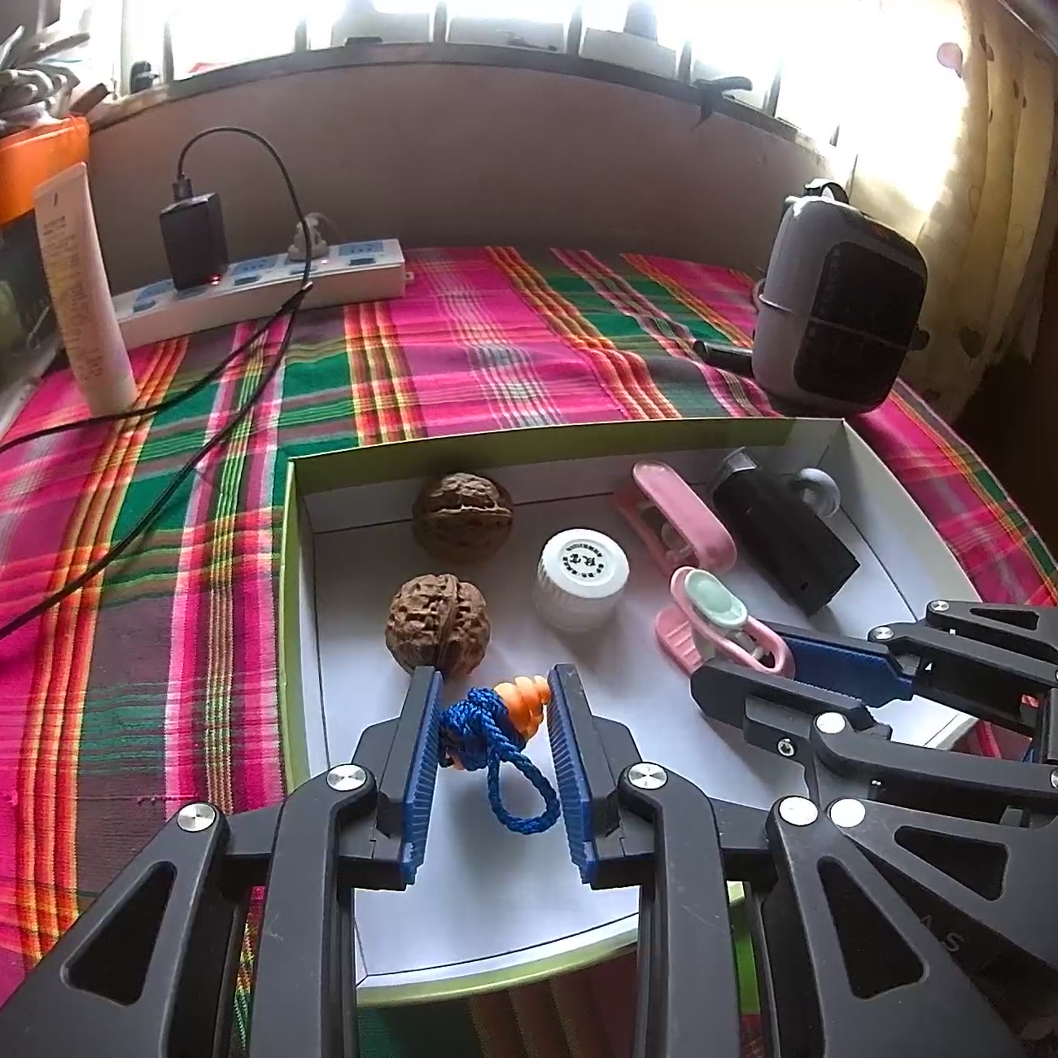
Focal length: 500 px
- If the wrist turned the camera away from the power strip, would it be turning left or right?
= right
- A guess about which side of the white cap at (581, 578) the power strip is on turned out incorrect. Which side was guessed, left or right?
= right
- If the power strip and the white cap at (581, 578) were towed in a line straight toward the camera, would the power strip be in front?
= no
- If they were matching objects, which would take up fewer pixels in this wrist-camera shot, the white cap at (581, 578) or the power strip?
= the power strip
